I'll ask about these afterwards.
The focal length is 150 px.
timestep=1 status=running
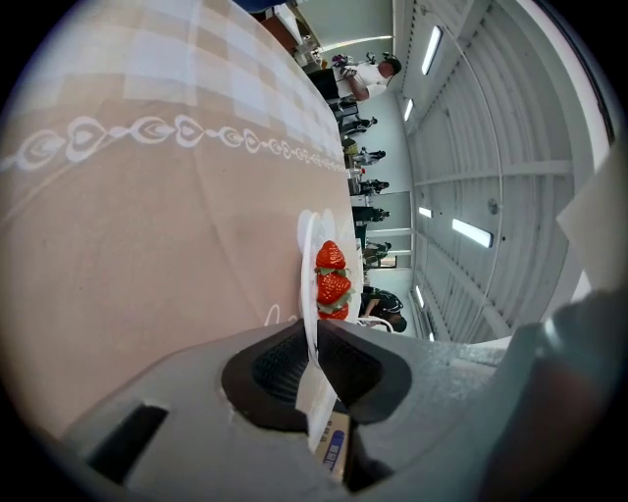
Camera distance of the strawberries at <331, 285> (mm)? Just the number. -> 142
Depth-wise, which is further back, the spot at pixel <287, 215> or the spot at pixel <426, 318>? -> spot at pixel <426, 318>
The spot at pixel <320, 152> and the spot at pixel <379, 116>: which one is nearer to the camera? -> spot at pixel <320, 152>
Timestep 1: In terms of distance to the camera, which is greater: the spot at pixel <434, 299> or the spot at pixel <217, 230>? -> spot at pixel <434, 299>
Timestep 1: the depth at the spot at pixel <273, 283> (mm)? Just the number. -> 114
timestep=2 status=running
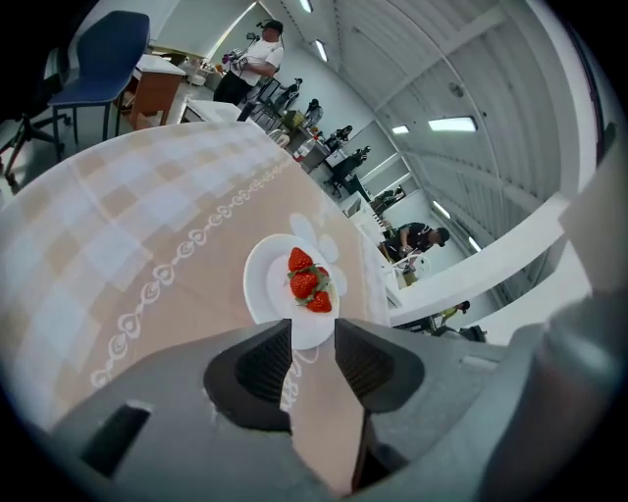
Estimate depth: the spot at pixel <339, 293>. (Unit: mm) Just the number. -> 260
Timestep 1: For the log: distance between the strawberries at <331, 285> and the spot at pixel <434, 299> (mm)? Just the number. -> 5424
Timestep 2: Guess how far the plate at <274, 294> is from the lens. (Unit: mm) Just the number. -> 168
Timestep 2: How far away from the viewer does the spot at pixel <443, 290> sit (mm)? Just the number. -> 926
